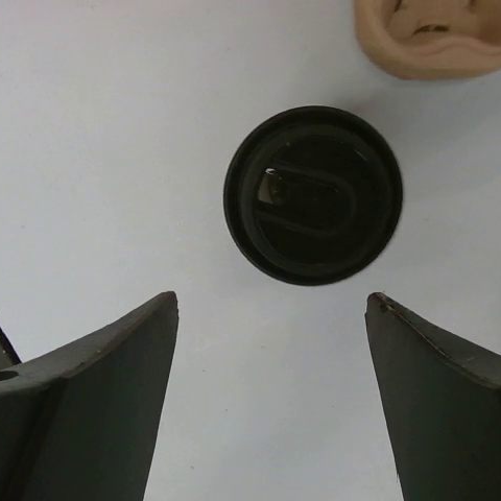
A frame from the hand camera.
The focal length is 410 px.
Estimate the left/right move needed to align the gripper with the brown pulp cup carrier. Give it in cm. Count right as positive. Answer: 8.4
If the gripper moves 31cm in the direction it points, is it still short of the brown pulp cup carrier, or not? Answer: no
